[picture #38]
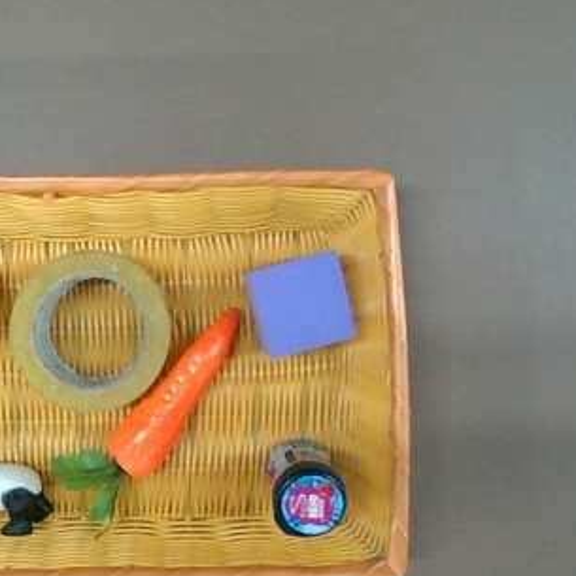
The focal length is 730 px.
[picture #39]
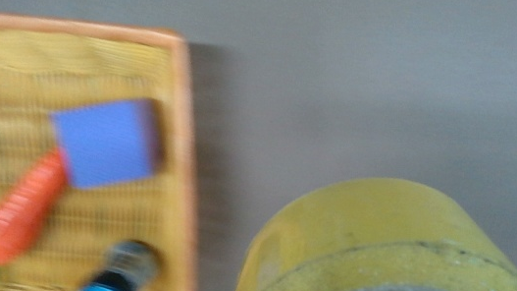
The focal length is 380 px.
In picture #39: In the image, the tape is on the right.
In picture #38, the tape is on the left.
